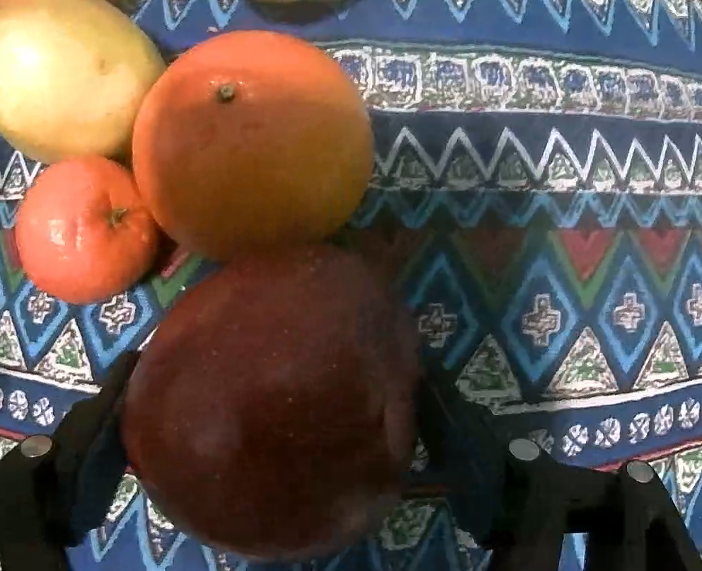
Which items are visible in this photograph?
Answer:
The photograph shows a large dark red round object, a large orange citrus fruit, a small orange citrus fruit, a yellow fruit, black gripper fingers and a patterned cloth.
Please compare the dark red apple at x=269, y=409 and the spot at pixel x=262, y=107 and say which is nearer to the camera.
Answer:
The dark red apple at x=269, y=409
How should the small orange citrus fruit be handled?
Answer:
It should be grasped gently with light, even pressure so that its skin is not bruised or torn.
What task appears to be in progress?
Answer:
A gripper appears to be grasping or positioning a round, dark red object near several fruits on a patterned cloth.
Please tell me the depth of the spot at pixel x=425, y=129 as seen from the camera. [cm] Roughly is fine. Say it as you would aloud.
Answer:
Fourteen centimetres
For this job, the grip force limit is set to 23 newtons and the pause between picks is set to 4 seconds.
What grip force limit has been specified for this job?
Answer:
The specified grip force limit is 23 newtons.
